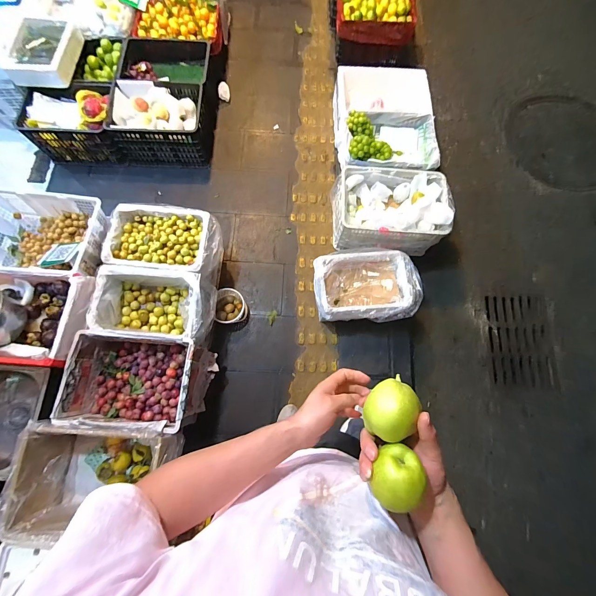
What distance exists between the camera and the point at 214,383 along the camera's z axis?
1.50 m

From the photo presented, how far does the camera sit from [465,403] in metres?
1.71

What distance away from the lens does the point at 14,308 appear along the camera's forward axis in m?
1.17

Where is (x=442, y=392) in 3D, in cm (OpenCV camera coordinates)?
(85.9, 56.2, 175.5)

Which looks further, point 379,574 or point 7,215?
point 7,215

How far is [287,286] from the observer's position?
1693 mm

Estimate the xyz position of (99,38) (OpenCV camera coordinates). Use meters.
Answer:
(-1.245, -1.625, 1.845)

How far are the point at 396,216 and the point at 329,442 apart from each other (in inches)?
48.82

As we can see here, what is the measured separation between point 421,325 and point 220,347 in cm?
119.2

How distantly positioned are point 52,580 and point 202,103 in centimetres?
208.9

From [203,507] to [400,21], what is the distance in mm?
2785

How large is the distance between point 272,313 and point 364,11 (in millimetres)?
2069

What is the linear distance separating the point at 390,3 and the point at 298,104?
0.85 meters

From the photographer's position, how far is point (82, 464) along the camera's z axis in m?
1.29

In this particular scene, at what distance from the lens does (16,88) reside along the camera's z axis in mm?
1805

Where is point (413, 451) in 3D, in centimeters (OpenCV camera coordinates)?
(14.9, 19.8, 37.9)

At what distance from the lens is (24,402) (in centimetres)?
140.8

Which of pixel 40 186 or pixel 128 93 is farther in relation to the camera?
pixel 40 186

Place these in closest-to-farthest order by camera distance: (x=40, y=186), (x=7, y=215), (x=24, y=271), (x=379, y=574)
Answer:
(x=379, y=574), (x=24, y=271), (x=7, y=215), (x=40, y=186)

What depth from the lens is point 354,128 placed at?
5.402 feet

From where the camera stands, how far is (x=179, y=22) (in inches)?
73.25

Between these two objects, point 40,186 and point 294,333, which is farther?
point 40,186

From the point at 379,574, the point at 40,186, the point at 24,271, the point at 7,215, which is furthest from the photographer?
the point at 40,186
